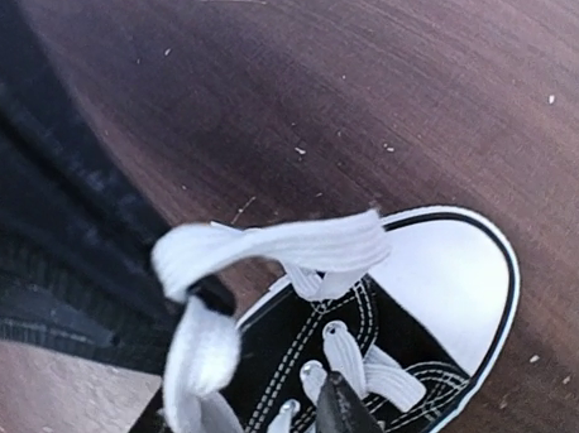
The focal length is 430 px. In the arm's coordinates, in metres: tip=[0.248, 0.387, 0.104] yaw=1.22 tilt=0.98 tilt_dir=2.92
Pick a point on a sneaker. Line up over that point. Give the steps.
Sneaker: at (408, 316)
Going straight down, the gripper lands at: (254, 391)
Gap right in the image ≈ 0.046 m
Gap up in the image ≈ 0.024 m
Image right, in the arm's axes = (cos(yaw), sin(yaw)) = (cos(1.22), sin(1.22)) = (0.344, 0.939)
Image up, in the arm's axes = (-sin(yaw), cos(yaw)) = (-0.939, 0.344)
Move = gap right * image right + gap up * image up = 0.046 * (0.344, 0.939) + 0.024 * (-0.939, 0.344) = (-0.007, 0.051) m
Target = tip + move = (0.248, 0.387) + (-0.007, 0.051) = (0.241, 0.438) m
Length of the move = sqrt((-0.007)^2 + 0.051^2) = 0.051 m
Lined up already (within 0.02 m)? 0.051 >= 0.02, so no
